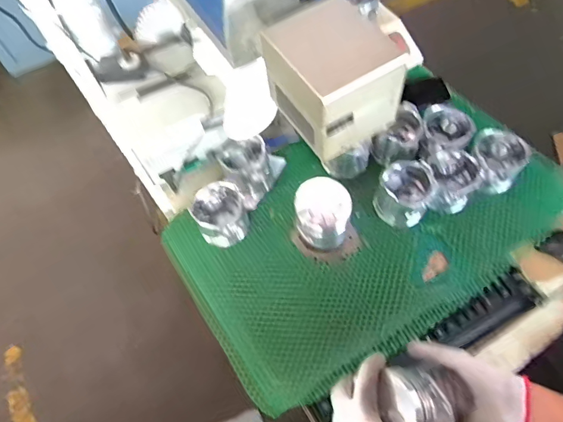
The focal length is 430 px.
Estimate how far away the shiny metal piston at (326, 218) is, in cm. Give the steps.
Endpoints: (323, 176), (323, 250)
Real size: about 12.6 cm
Size in the image = 250 - 176 = 74 px
Distance = focal length * real size / size in the image = 430 * 12.6 / 74 = 73.2 cm
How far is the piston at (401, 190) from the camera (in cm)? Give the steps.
Endpoints: (405, 160), (405, 228)
Real size: about 12.2 cm
Size in the image = 228 - 160 = 68 px
Distance = focal length * real size / size in the image = 430 * 12.2 / 68 = 77.1 cm
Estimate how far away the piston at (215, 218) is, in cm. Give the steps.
Endpoints: (206, 185), (238, 242)
Real size: about 11.9 cm
Size in the image = sqrt((238 - 206)^2 + (242 - 185)^2) = 65 px
Distance = focal length * real size / size in the image = 430 * 11.9 / 65 = 78.7 cm
